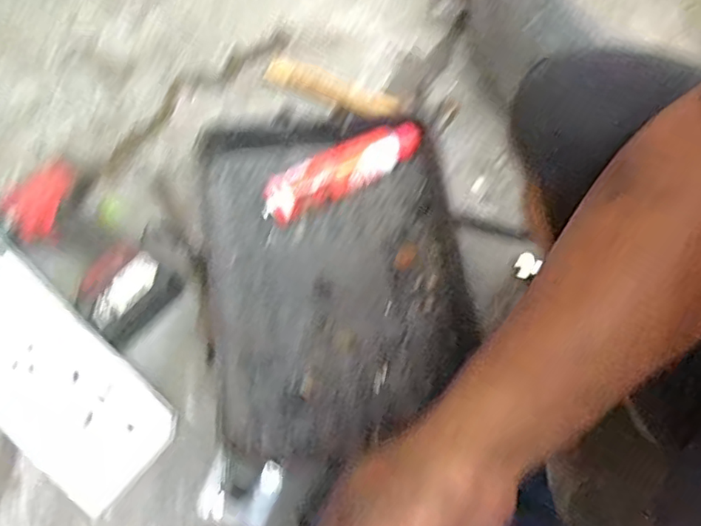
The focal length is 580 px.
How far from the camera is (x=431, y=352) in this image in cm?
67.1

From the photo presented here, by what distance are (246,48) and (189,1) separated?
13.4 centimetres

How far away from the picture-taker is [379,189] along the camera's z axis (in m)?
0.732

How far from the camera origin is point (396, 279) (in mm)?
705

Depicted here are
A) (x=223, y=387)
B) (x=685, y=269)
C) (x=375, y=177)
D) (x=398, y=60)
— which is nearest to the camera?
(x=685, y=269)

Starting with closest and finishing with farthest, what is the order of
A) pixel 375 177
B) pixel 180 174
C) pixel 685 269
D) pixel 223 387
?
pixel 685 269
pixel 223 387
pixel 375 177
pixel 180 174

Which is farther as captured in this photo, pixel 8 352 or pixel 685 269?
pixel 8 352

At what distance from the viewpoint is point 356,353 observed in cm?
66.8

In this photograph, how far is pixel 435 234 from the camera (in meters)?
0.728

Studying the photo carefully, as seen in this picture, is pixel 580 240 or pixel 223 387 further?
pixel 223 387

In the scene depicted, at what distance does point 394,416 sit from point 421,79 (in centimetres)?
49.2

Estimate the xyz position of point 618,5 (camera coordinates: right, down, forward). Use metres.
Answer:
(0.406, -0.390, 0.909)

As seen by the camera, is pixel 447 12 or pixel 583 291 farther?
pixel 447 12

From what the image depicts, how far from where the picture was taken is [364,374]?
2.156 feet

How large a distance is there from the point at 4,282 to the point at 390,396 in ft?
1.569

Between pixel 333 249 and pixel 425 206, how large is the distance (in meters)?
0.130

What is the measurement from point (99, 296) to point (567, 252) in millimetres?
528

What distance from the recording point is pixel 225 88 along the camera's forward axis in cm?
82.6

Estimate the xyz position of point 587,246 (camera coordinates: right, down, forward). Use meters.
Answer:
(0.132, -0.009, 0.334)

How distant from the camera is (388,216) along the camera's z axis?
724mm

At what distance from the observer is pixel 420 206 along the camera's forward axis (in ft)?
2.413

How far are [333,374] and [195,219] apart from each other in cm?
27.3

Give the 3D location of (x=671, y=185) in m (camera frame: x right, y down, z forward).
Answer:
(0.169, -0.041, 0.318)
